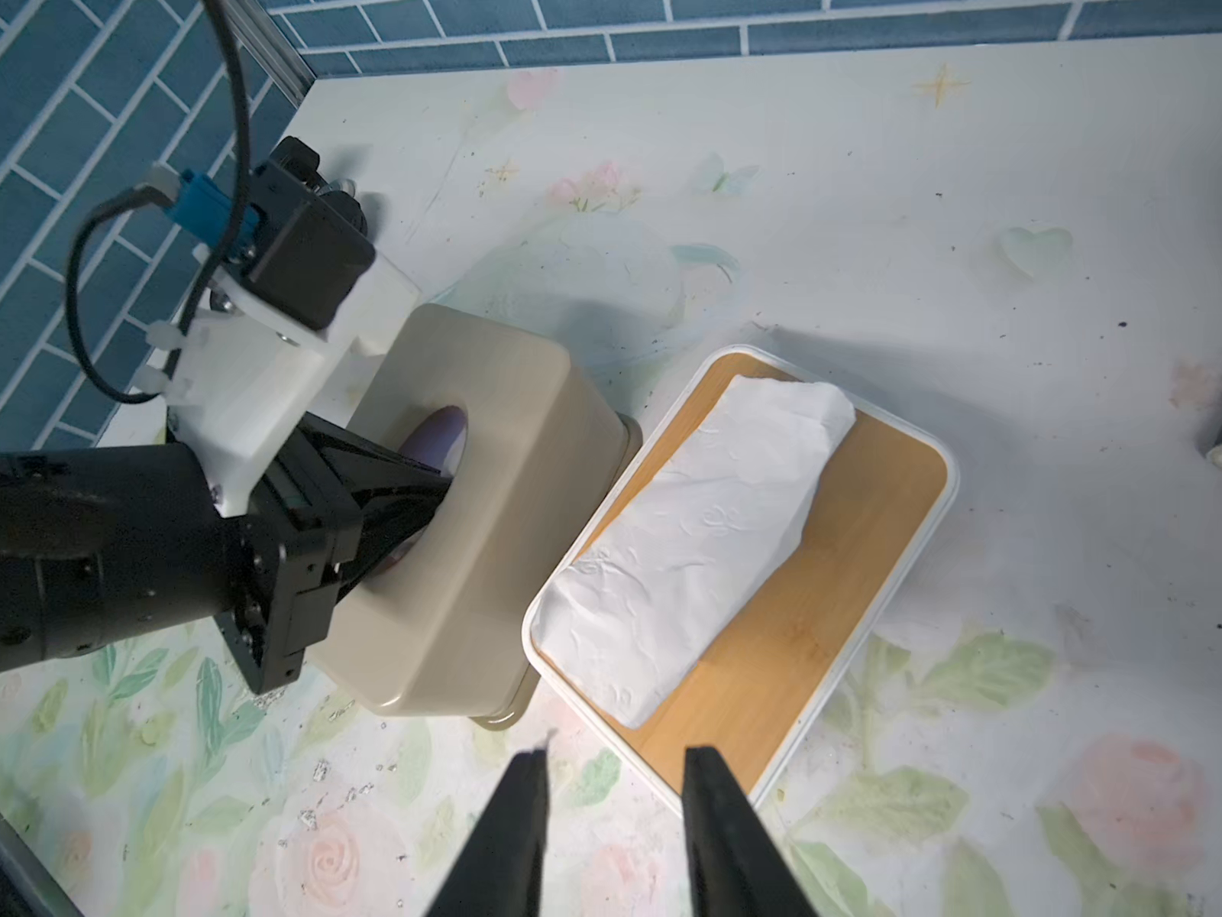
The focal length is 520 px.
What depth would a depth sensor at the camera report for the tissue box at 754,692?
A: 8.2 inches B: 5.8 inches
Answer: A
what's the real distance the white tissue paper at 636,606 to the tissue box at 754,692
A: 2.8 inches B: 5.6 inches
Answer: A
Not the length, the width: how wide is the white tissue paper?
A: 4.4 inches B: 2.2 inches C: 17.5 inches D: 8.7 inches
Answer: B
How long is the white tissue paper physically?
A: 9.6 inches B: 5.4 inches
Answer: B
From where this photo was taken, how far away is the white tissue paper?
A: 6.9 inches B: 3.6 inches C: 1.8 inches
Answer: A
